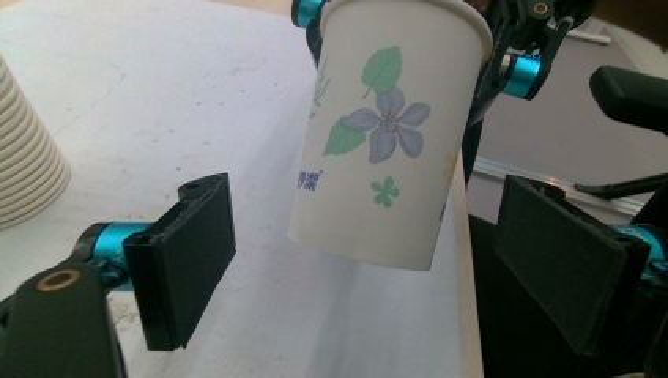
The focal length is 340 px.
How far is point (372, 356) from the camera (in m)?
0.172
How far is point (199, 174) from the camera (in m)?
0.243
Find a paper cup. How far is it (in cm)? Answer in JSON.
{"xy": [407, 48], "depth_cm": 9.9}
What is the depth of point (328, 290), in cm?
19.3
